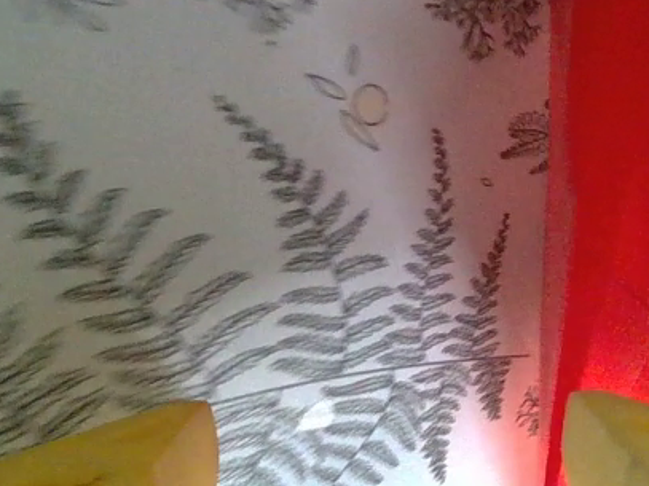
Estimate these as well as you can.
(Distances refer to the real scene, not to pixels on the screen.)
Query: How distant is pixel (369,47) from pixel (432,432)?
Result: 83 millimetres
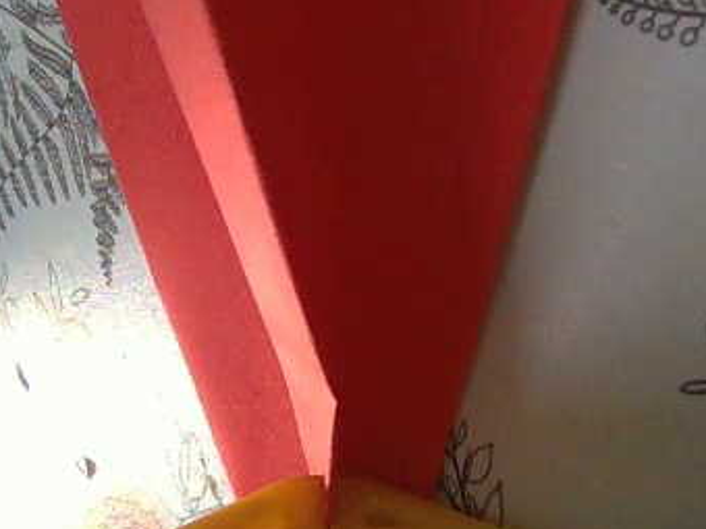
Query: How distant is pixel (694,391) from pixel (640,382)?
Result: 4 millimetres
